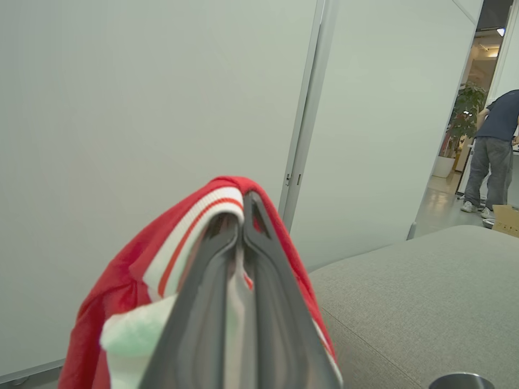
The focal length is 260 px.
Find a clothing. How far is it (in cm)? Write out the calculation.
Pixel: (498, 127)
Endpoints: (493, 102), (517, 124)
Span in pixels = sqrt((517 - 493)^2 + (124 - 102)^2) = 33 px
Physical span: about 27.6 cm
Distance = focal length * physical span / span in pixels = 260 * 27.6 / 33 = 217.5 cm
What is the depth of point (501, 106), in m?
2.222
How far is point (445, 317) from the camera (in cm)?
44.2
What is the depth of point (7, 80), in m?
0.380
